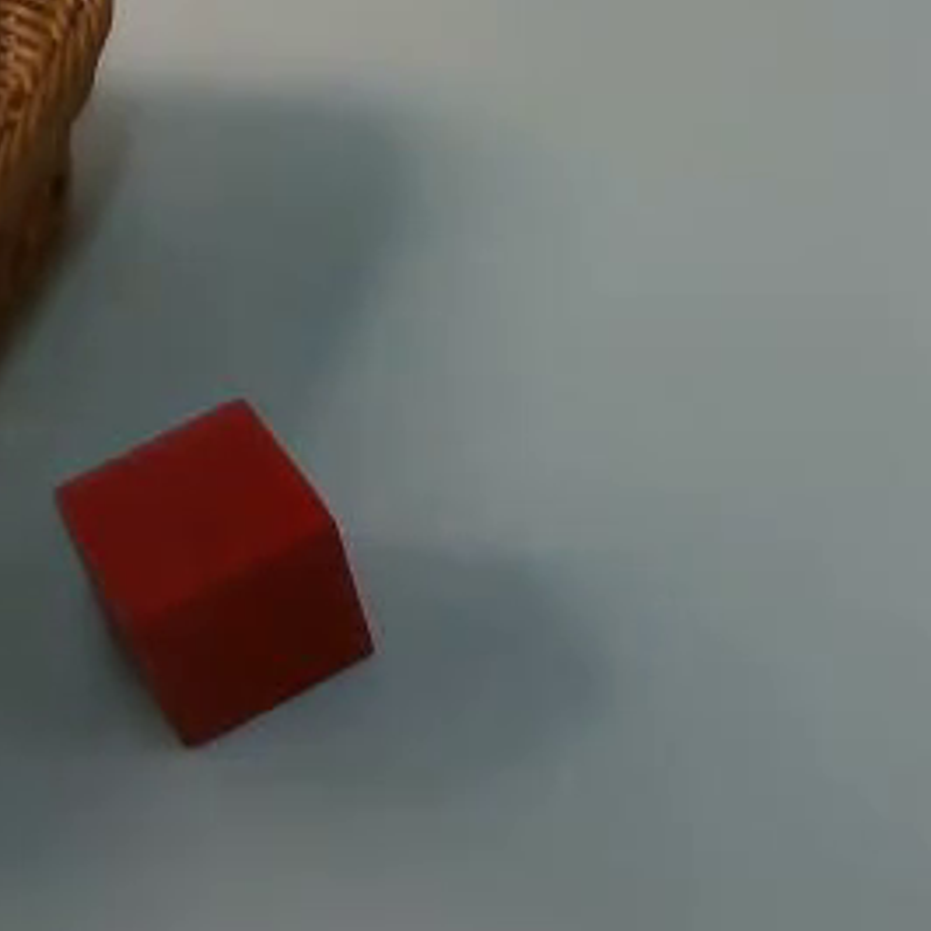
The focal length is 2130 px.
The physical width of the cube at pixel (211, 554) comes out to 0.053 m.
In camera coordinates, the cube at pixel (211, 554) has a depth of 0.462 m.
